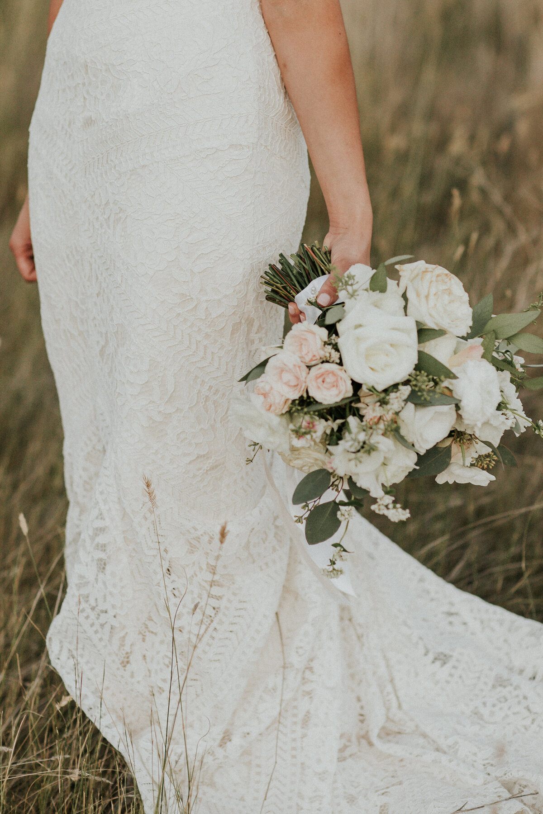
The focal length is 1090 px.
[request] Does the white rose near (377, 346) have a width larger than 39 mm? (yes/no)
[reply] Yes
